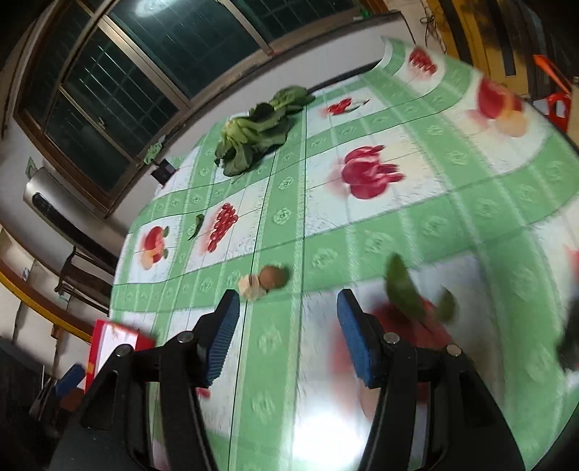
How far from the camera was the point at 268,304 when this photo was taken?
7.46 inches

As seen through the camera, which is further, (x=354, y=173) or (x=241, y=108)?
(x=241, y=108)

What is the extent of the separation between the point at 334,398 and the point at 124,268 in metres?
0.484

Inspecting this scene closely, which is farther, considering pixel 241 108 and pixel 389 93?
pixel 241 108

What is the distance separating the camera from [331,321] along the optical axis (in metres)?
0.151

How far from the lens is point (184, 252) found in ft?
1.108

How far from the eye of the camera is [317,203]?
227 millimetres

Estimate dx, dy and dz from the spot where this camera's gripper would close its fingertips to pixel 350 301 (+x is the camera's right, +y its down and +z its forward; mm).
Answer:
(30, -6, -27)

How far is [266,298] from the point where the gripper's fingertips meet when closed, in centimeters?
7.0

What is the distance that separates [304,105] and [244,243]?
34.5 cm

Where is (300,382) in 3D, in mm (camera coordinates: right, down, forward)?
(9, 102, 135)

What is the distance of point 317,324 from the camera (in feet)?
0.509

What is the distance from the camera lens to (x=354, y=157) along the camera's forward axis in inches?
9.32

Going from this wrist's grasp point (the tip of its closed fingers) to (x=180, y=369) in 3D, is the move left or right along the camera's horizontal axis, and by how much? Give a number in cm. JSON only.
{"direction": "left", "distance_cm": 3.6}

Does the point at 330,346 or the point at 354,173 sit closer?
the point at 330,346

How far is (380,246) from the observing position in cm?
16.2

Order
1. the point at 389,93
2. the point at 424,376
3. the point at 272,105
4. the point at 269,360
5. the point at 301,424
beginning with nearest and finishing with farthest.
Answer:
the point at 424,376
the point at 301,424
the point at 269,360
the point at 389,93
the point at 272,105

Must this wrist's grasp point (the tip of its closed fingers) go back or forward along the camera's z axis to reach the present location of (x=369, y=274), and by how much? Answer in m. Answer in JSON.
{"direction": "forward", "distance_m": 0.025}

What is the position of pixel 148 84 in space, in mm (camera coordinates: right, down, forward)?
(-946, -1045, 1019)

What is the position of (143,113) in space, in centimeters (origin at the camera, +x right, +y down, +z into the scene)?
(-104.0, -90.5, 118.0)

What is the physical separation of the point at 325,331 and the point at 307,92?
0.438 meters

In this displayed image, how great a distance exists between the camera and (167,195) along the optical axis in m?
0.416

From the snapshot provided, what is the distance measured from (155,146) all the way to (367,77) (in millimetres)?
1327

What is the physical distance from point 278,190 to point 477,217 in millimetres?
225

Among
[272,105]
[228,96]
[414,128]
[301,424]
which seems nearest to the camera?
[301,424]

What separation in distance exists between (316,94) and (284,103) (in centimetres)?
10.5

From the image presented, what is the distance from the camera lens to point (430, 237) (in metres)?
0.141
